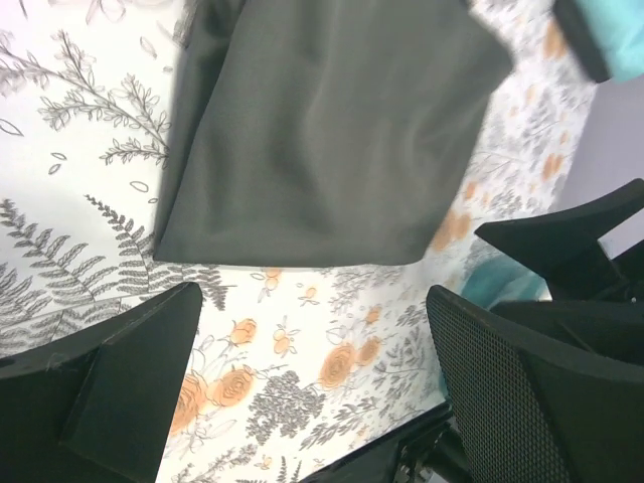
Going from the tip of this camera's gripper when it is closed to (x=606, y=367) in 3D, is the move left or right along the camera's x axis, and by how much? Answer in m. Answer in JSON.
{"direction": "right", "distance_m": 0.055}

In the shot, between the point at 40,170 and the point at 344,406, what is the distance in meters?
0.304

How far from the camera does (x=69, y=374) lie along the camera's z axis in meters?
0.072

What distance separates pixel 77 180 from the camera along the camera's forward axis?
0.162m

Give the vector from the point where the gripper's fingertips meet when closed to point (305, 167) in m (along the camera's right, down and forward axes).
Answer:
(-0.003, -0.058, 0.055)

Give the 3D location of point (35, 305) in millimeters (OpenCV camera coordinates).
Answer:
(-117, 25, 164)

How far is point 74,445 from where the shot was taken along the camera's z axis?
2.90 inches

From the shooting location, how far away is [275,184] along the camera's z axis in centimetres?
20.7

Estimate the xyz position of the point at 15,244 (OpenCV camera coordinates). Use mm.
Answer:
(-117, 0, 153)

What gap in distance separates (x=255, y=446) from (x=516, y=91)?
0.429 metres

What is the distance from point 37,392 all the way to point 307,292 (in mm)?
220

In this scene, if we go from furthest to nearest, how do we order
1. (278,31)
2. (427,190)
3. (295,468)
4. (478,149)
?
(478,149), (295,468), (427,190), (278,31)

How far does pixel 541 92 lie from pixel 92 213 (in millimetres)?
506

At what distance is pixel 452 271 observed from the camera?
0.436m

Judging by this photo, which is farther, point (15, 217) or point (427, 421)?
point (427, 421)

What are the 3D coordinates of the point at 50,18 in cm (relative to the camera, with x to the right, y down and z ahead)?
(-9.5, -8.2, 14.1)

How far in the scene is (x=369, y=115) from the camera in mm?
242

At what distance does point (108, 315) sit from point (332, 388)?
8.25 inches

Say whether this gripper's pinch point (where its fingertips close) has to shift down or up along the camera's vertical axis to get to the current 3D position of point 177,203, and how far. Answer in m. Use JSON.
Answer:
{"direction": "up", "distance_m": 0.037}

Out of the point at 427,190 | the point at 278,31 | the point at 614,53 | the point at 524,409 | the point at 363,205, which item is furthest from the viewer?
the point at 614,53

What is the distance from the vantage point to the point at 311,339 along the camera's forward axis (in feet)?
0.979

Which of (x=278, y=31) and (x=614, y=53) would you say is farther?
(x=614, y=53)

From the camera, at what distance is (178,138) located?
18.4 centimetres

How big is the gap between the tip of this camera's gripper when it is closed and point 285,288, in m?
0.116

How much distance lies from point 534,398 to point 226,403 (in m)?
0.219

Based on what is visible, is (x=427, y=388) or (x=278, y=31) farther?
(x=427, y=388)

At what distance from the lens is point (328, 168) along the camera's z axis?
0.719 feet
